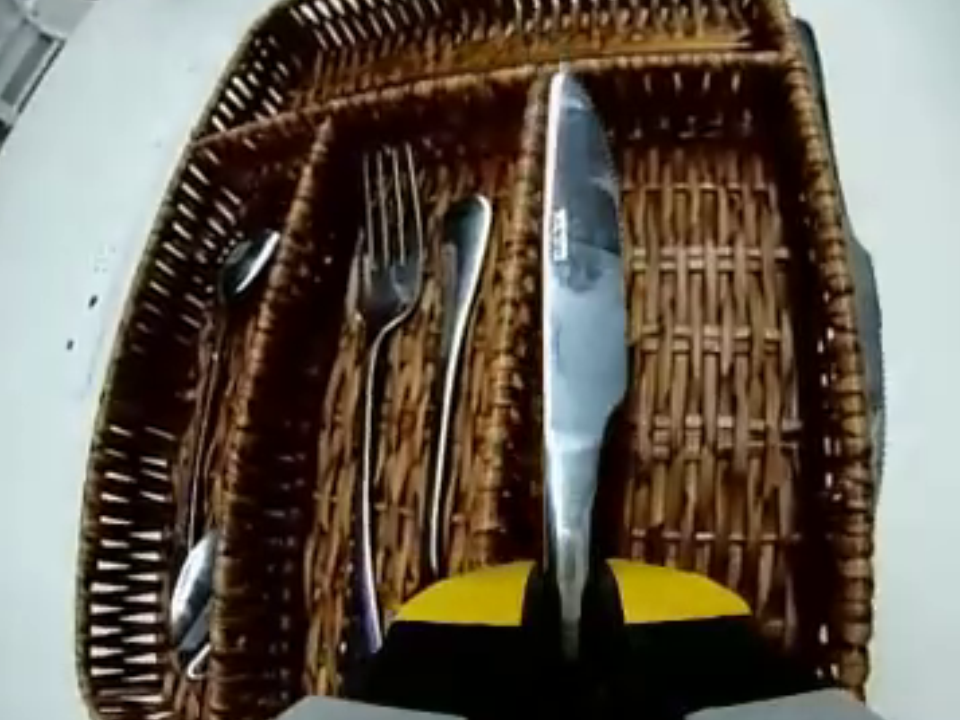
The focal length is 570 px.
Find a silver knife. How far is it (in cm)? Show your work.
Position in the image: (582, 189)
Edges: (545, 363), (626, 361)
Apparent span = √((626 − 545)² + (363 − 361)²) = 81 px
Actual span ≈ 1.9 cm
Depth = focal length × actual span / apparent span = 570 × 1.9 / 81 = 13.4 cm
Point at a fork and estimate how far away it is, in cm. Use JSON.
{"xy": [391, 248], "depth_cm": 20.7}
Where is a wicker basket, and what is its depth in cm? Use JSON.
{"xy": [743, 441], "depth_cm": 15.7}
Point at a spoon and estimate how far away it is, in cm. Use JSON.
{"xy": [246, 261], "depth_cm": 22.3}
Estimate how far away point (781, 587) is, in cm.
13.8
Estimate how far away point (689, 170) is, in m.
0.193
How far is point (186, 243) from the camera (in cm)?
21.3
